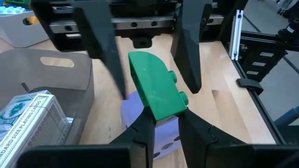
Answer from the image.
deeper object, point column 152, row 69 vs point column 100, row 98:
Point column 100, row 98
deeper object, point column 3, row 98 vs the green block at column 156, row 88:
Point column 3, row 98
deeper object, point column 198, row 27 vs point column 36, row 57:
Point column 36, row 57
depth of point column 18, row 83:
26.0 centimetres
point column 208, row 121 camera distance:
28.0 centimetres
